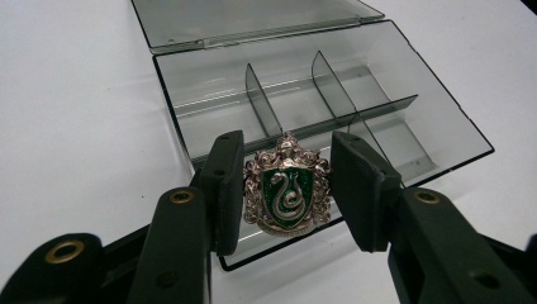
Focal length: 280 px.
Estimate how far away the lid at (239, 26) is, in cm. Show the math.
Physical span ≈ 14.6 cm
Edge pixels: (142, 26), (351, 26)
Apparent span = 351 − 142 = 209 px
Distance from the camera = focal length × physical span ÷ apparent span = 280 × 14.6 ÷ 209 = 19.6 cm
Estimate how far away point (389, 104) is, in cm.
19.9
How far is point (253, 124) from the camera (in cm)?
19.7
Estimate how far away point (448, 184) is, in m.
0.209
